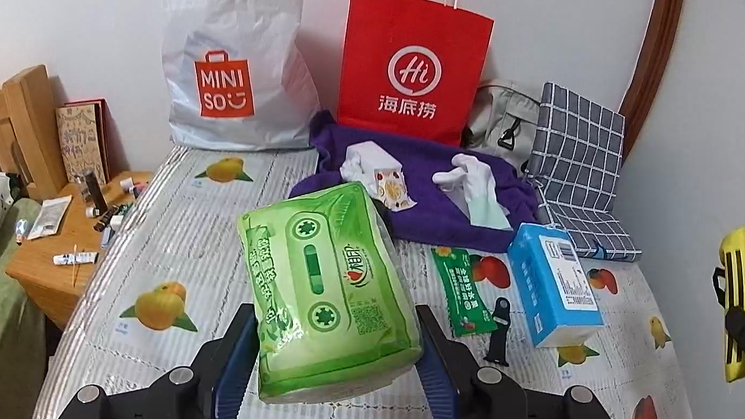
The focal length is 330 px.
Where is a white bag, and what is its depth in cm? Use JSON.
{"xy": [231, 69], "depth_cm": 39.2}
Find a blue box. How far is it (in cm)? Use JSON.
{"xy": [552, 284], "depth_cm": 32.1}
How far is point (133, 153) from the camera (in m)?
0.717
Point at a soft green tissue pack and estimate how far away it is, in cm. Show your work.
Location: (326, 284)
Opposite edges: (256, 315), (404, 275)
Apparent span = √((404 − 256)² + (315 − 275)²) = 153 px
Actual span ≈ 5.1 cm
Depth = focal length × actual span / apparent span = 330 × 5.1 / 153 = 11.0 cm
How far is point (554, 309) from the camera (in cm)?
29.8
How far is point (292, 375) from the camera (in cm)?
9.3
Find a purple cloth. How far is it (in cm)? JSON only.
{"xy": [434, 219], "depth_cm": 40.4}
